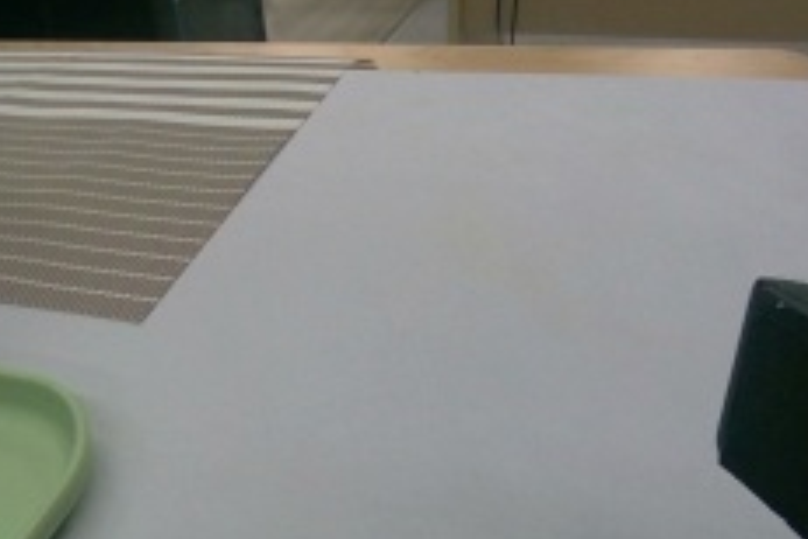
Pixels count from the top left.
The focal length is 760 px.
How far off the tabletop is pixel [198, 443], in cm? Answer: 0.0
